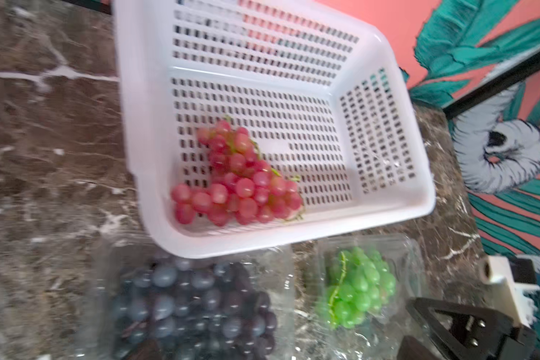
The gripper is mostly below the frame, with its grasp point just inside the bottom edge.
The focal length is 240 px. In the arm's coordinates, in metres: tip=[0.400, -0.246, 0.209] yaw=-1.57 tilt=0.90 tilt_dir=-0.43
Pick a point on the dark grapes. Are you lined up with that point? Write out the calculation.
Dark grapes: pixel (195, 312)
Spot straight below the gripper: (204, 322)
Error right in the picture ≈ -0.010 m
Error up in the picture ≈ 0.008 m
Picture right, in the arm's axes = (cos(yaw), sin(yaw)) = (cos(-1.57), sin(-1.57)) = (0.001, -1.000)
Picture up, in the arm's axes = (-sin(yaw), cos(yaw)) = (1.000, 0.001)
Move = error right × picture right + error up × picture up = -0.010 × (0.001, -1.000) + 0.008 × (1.000, 0.001) = (0.008, 0.010) m
Target = tip + move = (0.400, -0.246) + (0.008, 0.010) = (0.408, -0.236) m
Distance to move = √(0.008² + 0.010²) = 0.013 m
Lined up (within 0.02 m)? 0.013 < 0.02, so yes
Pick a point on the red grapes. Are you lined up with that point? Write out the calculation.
Red grapes: pixel (239, 180)
Spot straight below the gripper: (204, 322)
Error right in the picture ≈ 0.020 m
Error up in the picture ≈ 0.122 m
Picture right, in the arm's axes = (cos(yaw), sin(yaw)) = (cos(-1.57), sin(-1.57)) = (0.001, -1.000)
Picture up, in the arm's axes = (-sin(yaw), cos(yaw)) = (1.000, 0.001)
Move = error right × picture right + error up × picture up = 0.020 × (0.001, -1.000) + 0.122 × (1.000, 0.001) = (0.122, -0.020) m
Target = tip + move = (0.400, -0.246) + (0.122, -0.020) = (0.522, -0.266) m
Distance to move = √(0.122² + (-0.020)²) = 0.124 m
Lined up (within 0.02 m)? 0.124 ≥ 0.02, so no
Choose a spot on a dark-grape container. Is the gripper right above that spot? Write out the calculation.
Dark-grape container: pixel (285, 287)
Spot straight below the gripper: (204, 322)
Error right in the picture ≈ 0.111 m
Error up in the picture ≈ 0.031 m
Picture right, in the arm's axes = (cos(yaw), sin(yaw)) = (cos(-1.57), sin(-1.57)) = (0.001, -1.000)
Picture up, in the arm's axes = (-sin(yaw), cos(yaw)) = (1.000, 0.001)
Move = error right × picture right + error up × picture up = 0.111 × (0.001, -1.000) + 0.031 × (1.000, 0.001) = (0.031, -0.111) m
Target = tip + move = (0.400, -0.246) + (0.031, -0.111) = (0.431, -0.357) m
Distance to move = √(0.031² + (-0.111)²) = 0.115 m
Lined up (within 0.02 m)? 0.115 ≥ 0.02, so no
